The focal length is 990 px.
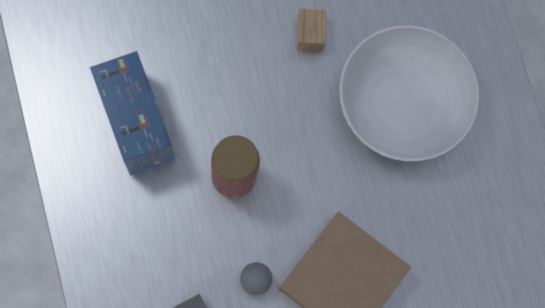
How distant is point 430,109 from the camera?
1367 millimetres

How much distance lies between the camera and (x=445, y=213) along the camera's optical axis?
134.2cm

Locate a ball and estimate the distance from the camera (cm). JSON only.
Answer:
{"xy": [256, 278], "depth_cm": 126.7}

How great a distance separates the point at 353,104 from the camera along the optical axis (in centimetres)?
134.5

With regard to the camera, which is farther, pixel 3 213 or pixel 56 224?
pixel 3 213

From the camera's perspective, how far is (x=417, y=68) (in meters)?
1.374

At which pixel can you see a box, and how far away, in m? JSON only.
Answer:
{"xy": [133, 113], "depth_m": 1.246}

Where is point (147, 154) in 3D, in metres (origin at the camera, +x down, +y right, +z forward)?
(0.001, -0.158, 1.247)

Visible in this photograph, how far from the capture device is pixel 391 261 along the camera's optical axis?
1285 mm

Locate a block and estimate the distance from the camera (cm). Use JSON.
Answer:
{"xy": [311, 29], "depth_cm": 135.1}

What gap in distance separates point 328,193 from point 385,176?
0.271 ft

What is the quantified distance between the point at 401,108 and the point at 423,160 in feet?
0.258

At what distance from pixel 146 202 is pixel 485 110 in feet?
1.596

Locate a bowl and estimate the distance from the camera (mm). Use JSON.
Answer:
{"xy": [409, 93], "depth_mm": 1370}

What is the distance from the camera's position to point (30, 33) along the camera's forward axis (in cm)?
136.2

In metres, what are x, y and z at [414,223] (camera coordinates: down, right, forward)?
(0.095, 0.193, 1.337)

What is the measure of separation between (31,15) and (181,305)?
0.456 metres

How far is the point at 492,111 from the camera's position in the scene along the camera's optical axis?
1.376 meters

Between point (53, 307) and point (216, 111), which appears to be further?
point (53, 307)

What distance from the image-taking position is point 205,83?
1.361 m

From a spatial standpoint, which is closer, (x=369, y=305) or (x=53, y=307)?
(x=369, y=305)
